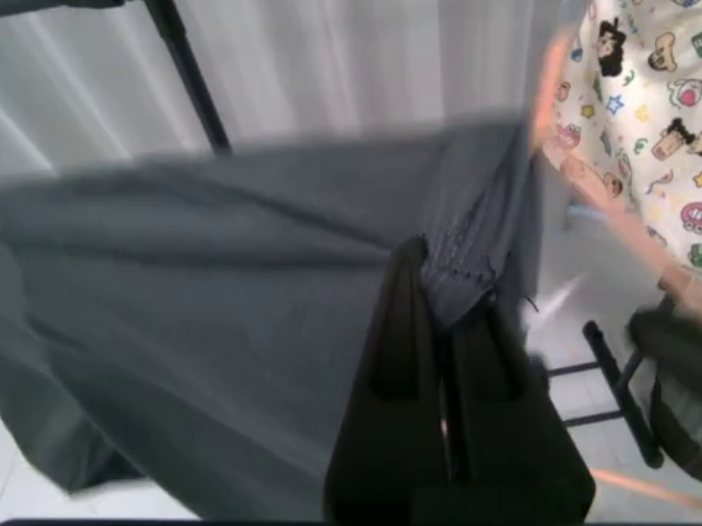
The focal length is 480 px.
<question>How far is the surface at 512,105 from me, looking through this camera?</question>
<answer>1.24 meters.</answer>
<question>the surface at 208,50 or the surface at 35,493 nearer to camera</question>
<answer>The surface at 208,50.</answer>
<question>Estimate the real-world distance between the surface at 208,50 and the surface at 392,114.</question>
<answer>0.48 meters.</answer>
<question>Determine whether the surface at 655,458 is located at a distance greater than 0.8 meters from the camera.</question>
<answer>Yes.</answer>
<question>The surface at 601,234 and the surface at 632,157: which is further from the camera?</question>
<answer>The surface at 601,234.</answer>
<question>If I drew a straight line from the surface at 655,458 to the surface at 632,157, how long would it be?</question>
<answer>0.81 meters.</answer>
